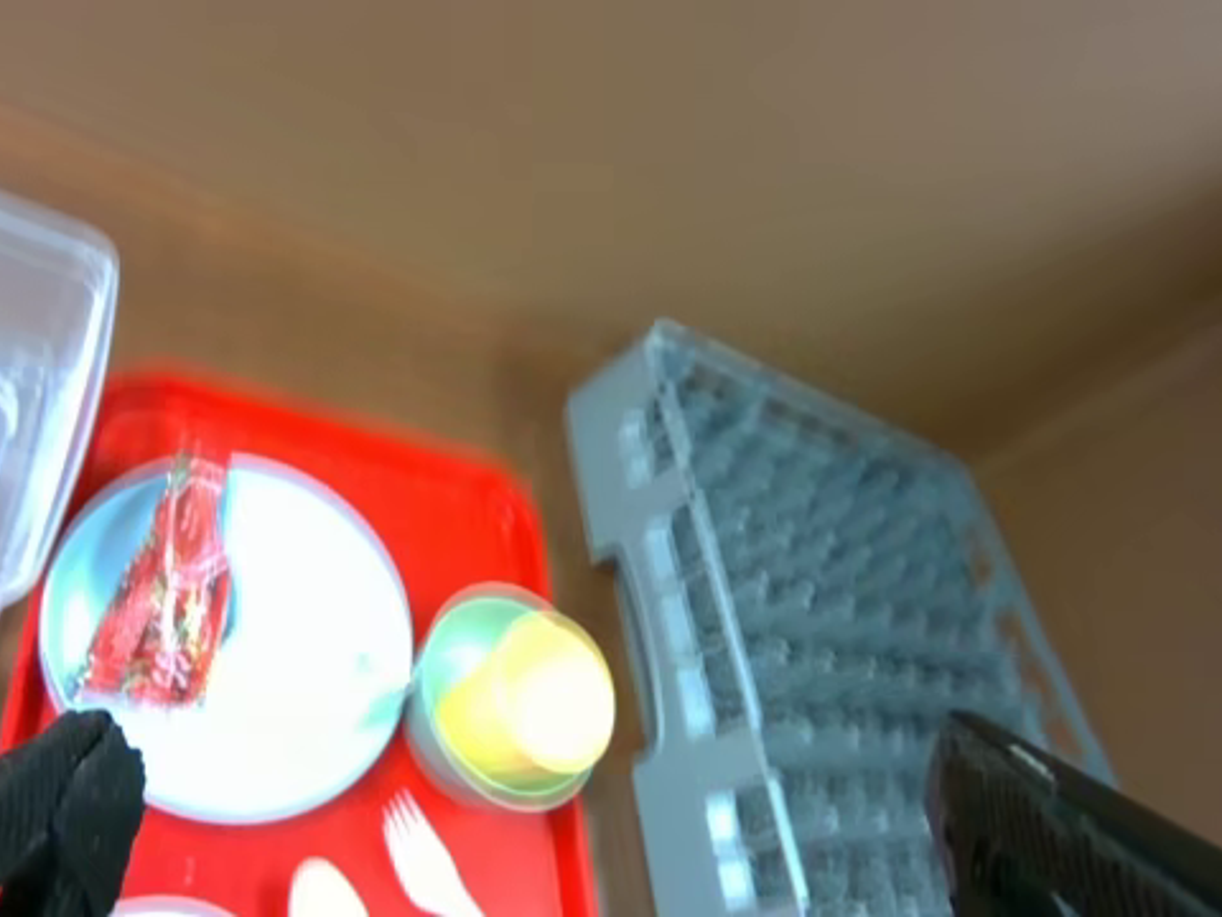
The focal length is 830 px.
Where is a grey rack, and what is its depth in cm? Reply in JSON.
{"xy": [828, 612], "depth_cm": 65.3}
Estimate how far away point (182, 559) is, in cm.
40.9
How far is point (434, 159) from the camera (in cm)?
57.9
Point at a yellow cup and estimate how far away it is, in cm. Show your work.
Pixel: (528, 711)
Edge pixels: (479, 772), (595, 648)
Apparent size = √((595 − 479)² + (772 − 648)²) = 170 px
True size ≈ 8.9 cm
Distance from the camera = focal length × true size ÷ apparent size = 830 × 8.9 ÷ 170 = 43.5 cm
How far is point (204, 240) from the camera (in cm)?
56.0
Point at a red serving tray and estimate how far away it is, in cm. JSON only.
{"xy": [449, 513], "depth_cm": 55.8}
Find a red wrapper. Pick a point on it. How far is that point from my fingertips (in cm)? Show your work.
Where the fingertips would meet: at (525, 754), depth ≈ 9.5 cm
Red wrapper: at (151, 658), depth ≈ 38.4 cm
Ahead = object depth − fingertip depth = 38.4 − 9.5 = 28.9 cm
Right of the fingertips ≈ -17.8 cm
Down from the fingertips ≈ 5.8 cm
Distance = √(ahead² + right² + down²) = √(28.9² + (-17.8)² + 5.8²) = 34.4 cm
